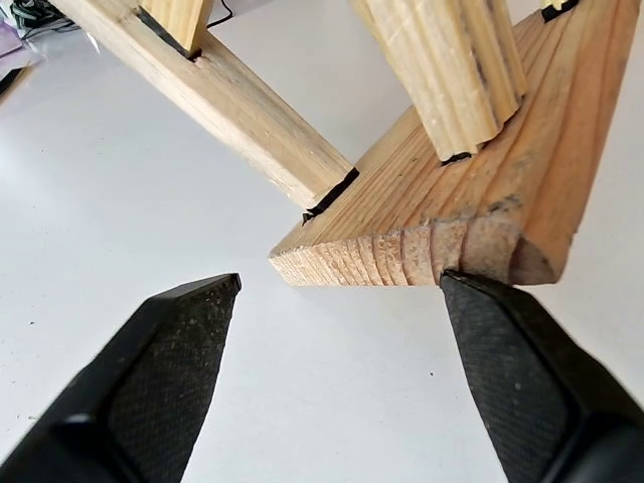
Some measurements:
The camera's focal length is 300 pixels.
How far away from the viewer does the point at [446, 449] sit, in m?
I'd estimate 0.128 meters.
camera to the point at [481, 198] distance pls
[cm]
Estimated at 8.5 centimeters.
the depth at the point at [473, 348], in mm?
Approximately 77 millimeters.
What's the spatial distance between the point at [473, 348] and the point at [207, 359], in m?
That's roughly 0.068 meters.
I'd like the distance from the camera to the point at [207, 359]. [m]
About 0.080 meters from the camera.
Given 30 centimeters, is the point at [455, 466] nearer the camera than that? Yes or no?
Yes.
